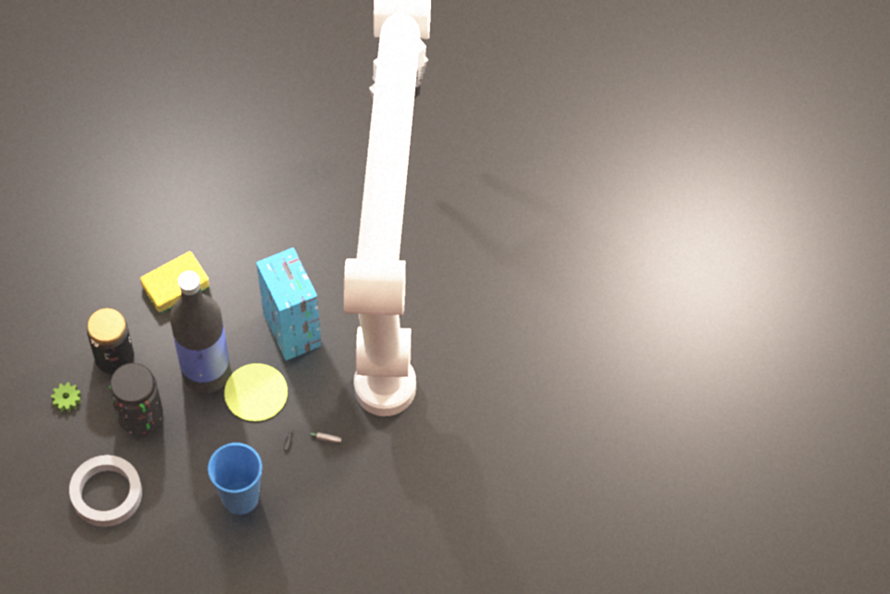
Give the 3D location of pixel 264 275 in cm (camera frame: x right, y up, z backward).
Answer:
(-26.9, 3.3, -363.7)

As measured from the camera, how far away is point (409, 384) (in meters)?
3.705

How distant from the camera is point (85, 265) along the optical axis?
12.583ft

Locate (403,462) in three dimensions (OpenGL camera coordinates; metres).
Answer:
(-0.062, -0.250, -3.684)

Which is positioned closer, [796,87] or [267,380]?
[267,380]

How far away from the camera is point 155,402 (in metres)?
3.640

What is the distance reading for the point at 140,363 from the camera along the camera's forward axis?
12.330ft

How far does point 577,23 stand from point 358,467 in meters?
0.873

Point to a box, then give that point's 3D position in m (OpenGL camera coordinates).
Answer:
[289,303], at (-0.230, -0.010, -3.615)

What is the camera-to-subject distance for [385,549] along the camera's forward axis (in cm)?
362.0

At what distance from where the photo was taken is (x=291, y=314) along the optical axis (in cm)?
363.6

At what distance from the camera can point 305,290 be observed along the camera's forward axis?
362.5cm

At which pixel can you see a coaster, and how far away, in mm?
[256,392], 3732 mm

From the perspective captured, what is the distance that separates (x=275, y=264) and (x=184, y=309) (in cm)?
17.8

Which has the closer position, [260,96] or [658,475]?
[658,475]

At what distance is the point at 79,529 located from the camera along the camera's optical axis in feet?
11.918

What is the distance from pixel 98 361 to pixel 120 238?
23.7 cm

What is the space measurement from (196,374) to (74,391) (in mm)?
197
